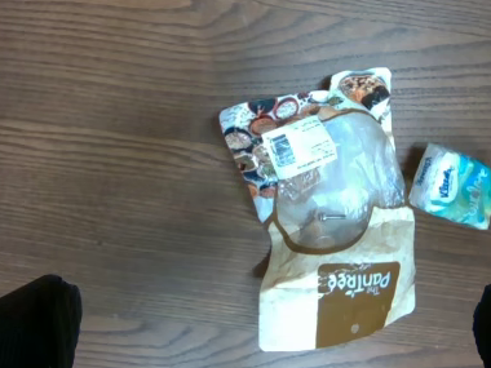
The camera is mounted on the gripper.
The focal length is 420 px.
With zero at the image's left edge, would a horizontal ruler reading at the small teal packet seen at (455, 191) exceed one at the white label seen at (300, 145)?

yes

Would pushing the white label seen at (300, 145) to the right, as seen from the camera, move it toward the small teal packet seen at (455, 191)?

yes

